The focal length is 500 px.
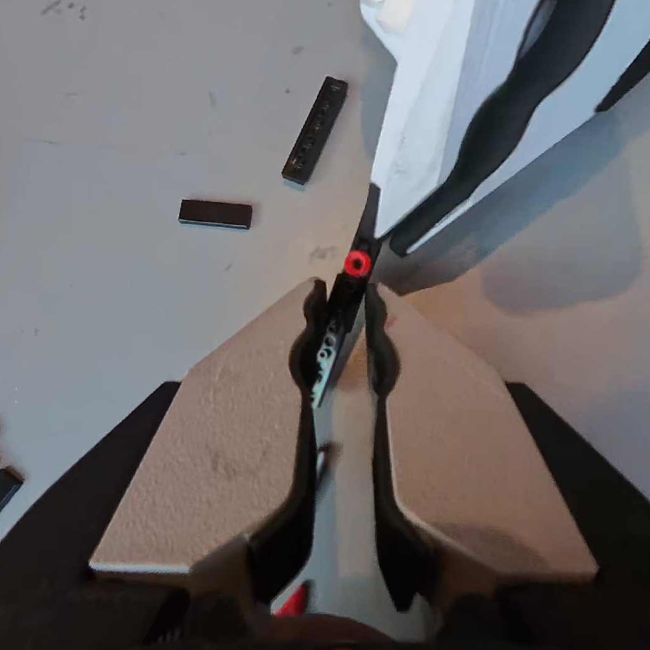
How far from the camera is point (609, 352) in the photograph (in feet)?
0.506

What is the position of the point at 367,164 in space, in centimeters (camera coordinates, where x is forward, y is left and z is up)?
(17.5, -1.6, 5.6)

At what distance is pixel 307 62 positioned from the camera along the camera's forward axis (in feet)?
0.608

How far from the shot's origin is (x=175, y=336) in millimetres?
168

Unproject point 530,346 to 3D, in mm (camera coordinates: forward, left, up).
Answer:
(157, -66, -7)

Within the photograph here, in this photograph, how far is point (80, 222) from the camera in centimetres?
17.9

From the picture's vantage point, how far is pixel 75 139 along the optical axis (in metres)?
0.186

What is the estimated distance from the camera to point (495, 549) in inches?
2.55

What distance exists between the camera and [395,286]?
0.165m

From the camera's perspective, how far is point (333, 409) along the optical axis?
6.23 inches

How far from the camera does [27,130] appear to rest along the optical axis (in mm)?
189
